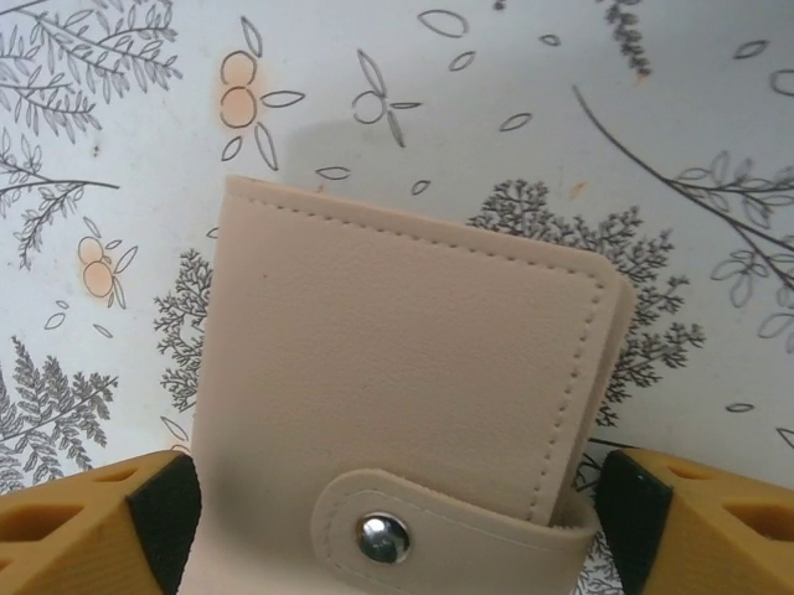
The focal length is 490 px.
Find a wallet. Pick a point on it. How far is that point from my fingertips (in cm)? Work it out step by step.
Where the fingertips would meet: at (401, 474), depth ≈ 9.4 cm
Wallet: at (406, 368), depth ≈ 7.9 cm
Forward = object depth - fingertip depth = 7.9 - 9.4 = -1.5 cm
Right of the fingertips ≈ 0.1 cm
Down from the fingertips ≈ -2.2 cm
Total distance = √(forward² + right² + down²) = √((-1.5)² + 0.1² + (-2.2)²) = 2.7 cm
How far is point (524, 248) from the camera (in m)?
0.073
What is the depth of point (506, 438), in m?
0.077
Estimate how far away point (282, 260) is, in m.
0.082
